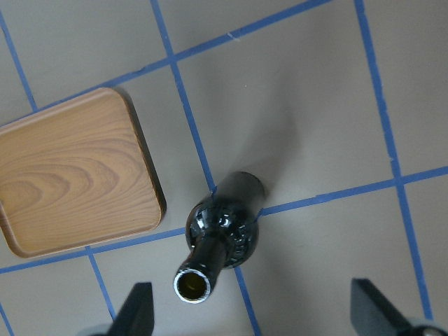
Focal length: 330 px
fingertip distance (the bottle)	13.6 cm.
